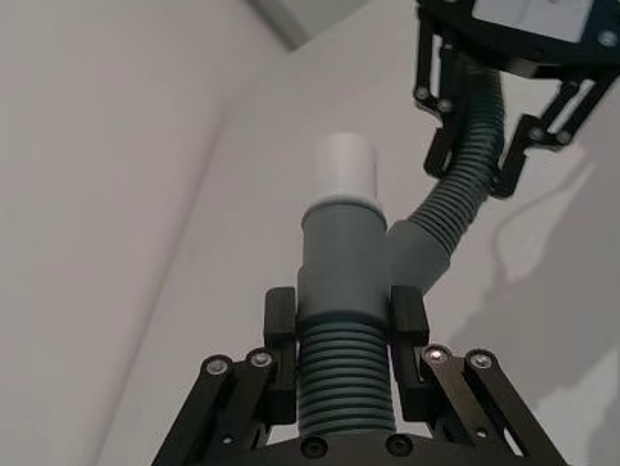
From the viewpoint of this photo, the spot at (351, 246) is 6.2 in away.
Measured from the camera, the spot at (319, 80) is 30.3 in away.
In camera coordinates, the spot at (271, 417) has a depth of 5.5 in.
